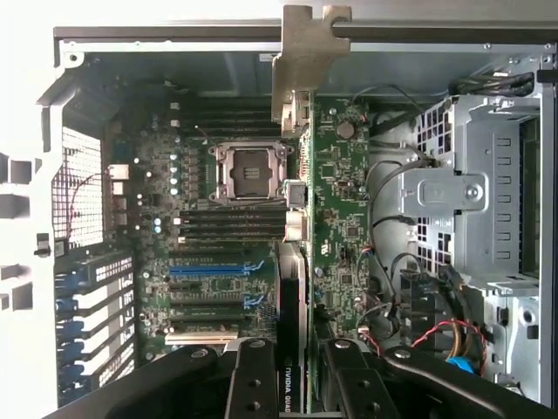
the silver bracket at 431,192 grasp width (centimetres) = 4.8
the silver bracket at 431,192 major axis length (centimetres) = 8.5
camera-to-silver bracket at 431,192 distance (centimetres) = 34.0
